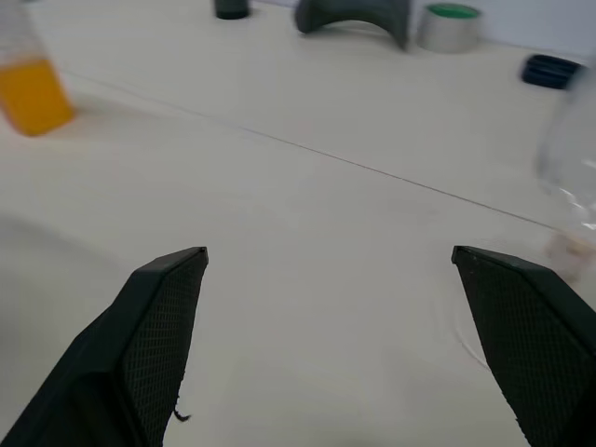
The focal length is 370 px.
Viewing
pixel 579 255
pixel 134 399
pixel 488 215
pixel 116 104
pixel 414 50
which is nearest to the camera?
pixel 134 399

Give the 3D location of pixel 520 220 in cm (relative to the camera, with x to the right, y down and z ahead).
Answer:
(17.4, -0.2, 28.1)

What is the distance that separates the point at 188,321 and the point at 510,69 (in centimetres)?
56.2

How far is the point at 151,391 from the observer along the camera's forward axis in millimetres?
65

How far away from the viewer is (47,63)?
13.53 inches

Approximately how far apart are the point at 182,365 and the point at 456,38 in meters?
0.576

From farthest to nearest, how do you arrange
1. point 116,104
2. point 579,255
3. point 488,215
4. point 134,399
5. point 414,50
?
point 414,50 > point 116,104 > point 488,215 > point 579,255 > point 134,399

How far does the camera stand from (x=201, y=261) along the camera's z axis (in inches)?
3.90

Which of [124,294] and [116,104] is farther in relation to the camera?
[116,104]

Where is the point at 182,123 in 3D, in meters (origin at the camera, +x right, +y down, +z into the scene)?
(-0.116, -0.103, 0.381)

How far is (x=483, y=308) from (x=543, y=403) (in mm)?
25

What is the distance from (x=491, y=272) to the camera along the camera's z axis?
0.275 ft

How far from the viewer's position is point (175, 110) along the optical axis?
400 mm

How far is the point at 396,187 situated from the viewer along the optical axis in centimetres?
31.1

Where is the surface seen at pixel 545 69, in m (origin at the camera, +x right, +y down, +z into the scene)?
(0.317, -0.193, 0.459)

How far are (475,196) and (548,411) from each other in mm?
266

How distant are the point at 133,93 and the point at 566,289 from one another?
17.95 inches

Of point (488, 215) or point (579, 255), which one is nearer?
point (579, 255)

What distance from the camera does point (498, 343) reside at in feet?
0.265

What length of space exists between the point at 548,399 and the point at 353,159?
288 millimetres

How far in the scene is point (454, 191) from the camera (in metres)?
0.307

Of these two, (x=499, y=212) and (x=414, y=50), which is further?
(x=414, y=50)

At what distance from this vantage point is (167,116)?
390 millimetres
